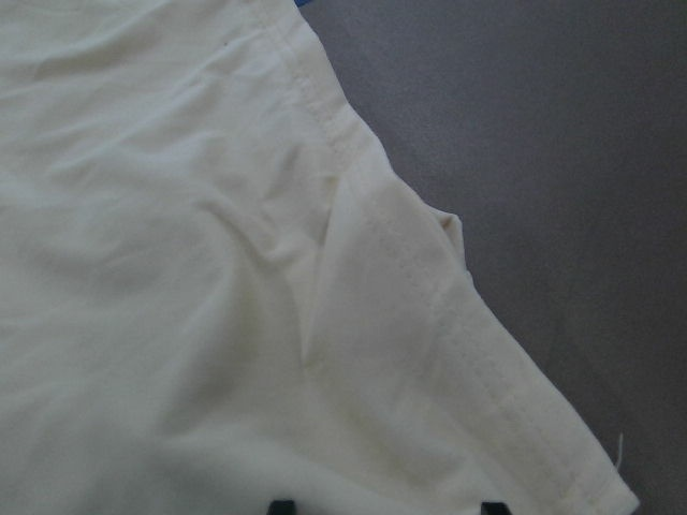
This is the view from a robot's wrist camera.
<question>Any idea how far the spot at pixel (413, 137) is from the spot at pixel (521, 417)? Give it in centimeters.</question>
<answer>12.7 cm.</answer>
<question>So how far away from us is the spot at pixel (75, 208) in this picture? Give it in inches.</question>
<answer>9.0 in.</answer>
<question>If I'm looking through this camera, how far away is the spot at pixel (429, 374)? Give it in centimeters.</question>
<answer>17.5 cm.</answer>
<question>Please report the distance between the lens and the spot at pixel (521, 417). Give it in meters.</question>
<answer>0.164 m.</answer>
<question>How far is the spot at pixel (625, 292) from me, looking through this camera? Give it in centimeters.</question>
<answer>18.5 cm.</answer>
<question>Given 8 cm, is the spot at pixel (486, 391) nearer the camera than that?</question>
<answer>No.</answer>
